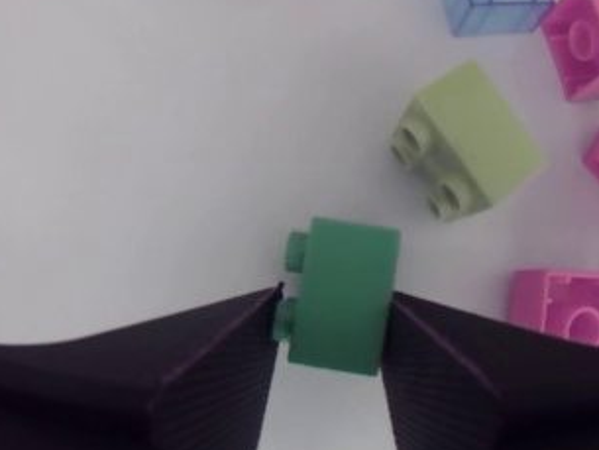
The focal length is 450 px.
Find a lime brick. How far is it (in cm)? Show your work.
Pixel: (470, 142)
Edge pixels: (423, 87), (498, 200)
Apparent size = sqrt((498 - 423)^2 + (200 - 87)^2) = 136 px
True size: about 3.1 cm
Distance from the camera = focal length * true size / apparent size = 450 * 3.1 / 136 = 10.3 cm
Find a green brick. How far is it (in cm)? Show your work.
Pixel: (348, 266)
Edge pixels: (323, 367), (347, 222)
Apparent size = sqrt((347 - 323)^2 + (367 - 222)^2) = 147 px
True size: about 3.2 cm
Distance from the camera = focal length * true size / apparent size = 450 * 3.2 / 147 = 9.8 cm
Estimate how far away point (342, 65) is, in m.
0.133
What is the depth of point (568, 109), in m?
0.134
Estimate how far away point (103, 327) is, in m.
0.115
